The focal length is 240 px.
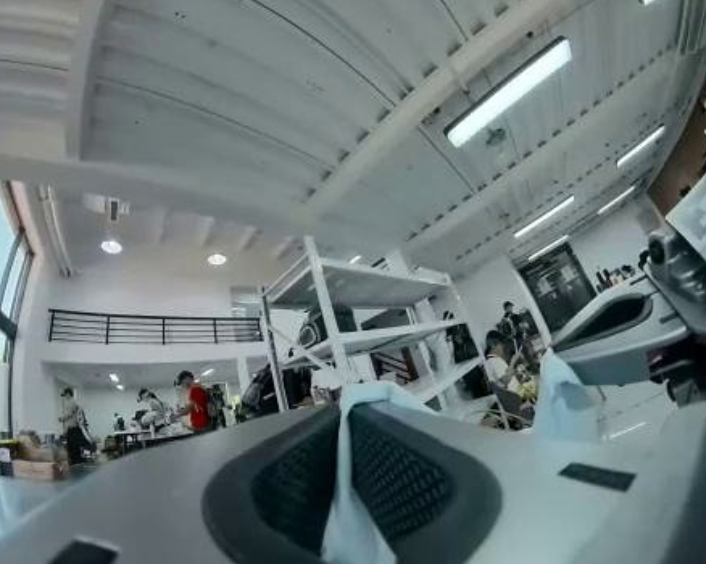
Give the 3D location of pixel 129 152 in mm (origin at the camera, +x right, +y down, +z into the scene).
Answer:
(-1514, -886, 1161)

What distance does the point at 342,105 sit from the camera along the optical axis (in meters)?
1.472

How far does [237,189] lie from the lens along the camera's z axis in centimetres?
173.8

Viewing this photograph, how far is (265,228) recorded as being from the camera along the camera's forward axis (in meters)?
2.063

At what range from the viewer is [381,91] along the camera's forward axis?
1.444 m

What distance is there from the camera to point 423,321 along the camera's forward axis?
2.864 meters

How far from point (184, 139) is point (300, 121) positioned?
81.5cm

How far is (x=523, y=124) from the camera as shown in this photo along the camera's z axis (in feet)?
6.575

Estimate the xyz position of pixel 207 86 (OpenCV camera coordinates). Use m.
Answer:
(-0.845, -1.156, 1.050)

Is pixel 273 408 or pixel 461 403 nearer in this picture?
pixel 273 408

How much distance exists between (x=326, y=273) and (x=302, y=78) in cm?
123.4

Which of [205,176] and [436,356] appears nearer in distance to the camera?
[205,176]

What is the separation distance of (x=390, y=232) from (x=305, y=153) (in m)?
1.785

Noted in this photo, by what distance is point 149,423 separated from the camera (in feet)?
8.913

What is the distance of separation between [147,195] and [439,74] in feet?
7.144

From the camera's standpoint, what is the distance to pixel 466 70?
119.0 centimetres

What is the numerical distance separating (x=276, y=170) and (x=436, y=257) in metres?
3.575

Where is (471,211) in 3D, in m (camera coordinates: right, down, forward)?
(1.595, -0.932, 3.044)

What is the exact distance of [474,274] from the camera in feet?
19.366

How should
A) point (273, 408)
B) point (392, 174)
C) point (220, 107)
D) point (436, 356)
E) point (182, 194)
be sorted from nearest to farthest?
1. point (220, 107)
2. point (182, 194)
3. point (273, 408)
4. point (392, 174)
5. point (436, 356)

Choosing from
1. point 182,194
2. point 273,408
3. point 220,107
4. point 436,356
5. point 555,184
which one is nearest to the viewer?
point 220,107

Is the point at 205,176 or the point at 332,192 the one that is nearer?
the point at 205,176

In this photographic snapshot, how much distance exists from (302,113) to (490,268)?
5.772m
